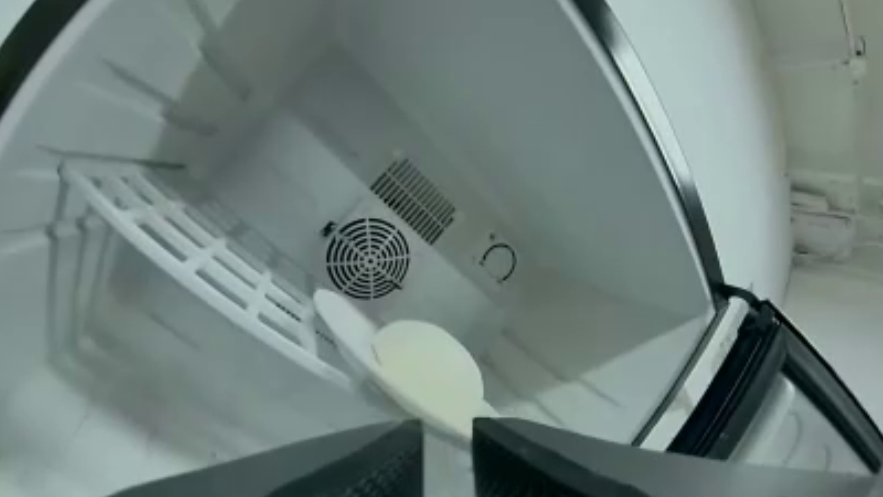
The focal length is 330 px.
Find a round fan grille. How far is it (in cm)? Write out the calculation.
Location: (369, 252)
Endpoints: (327, 258), (409, 258)
Apparent span = 409 - 327 = 82 px
Physical span ~ 7.6 cm
Distance from the camera = focal length * physical span / apparent span = 330 * 7.6 / 82 = 30.6 cm
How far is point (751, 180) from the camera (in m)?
1.17
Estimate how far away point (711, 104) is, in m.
0.94
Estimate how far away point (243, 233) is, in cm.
23.0
